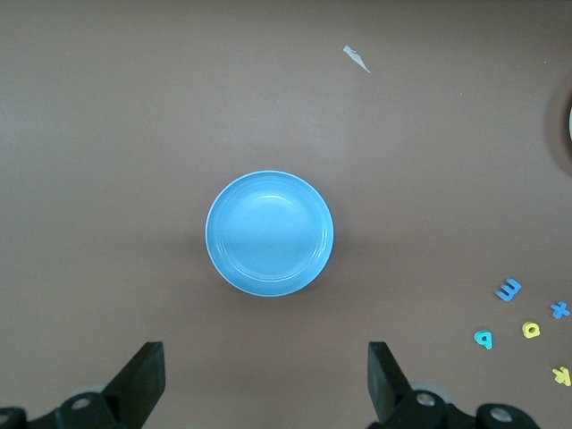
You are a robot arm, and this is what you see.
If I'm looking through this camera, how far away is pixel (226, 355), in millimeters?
Depth: 580 millimeters.
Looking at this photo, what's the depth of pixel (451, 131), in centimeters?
Close to 54.4 centimeters.
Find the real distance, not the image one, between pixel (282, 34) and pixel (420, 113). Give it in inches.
I'd say 9.6 inches.
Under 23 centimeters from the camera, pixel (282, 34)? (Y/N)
N
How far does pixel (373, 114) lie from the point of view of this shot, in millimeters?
It's 538 millimeters away.
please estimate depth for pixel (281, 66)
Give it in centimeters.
Somewhere near 52.5 centimeters.
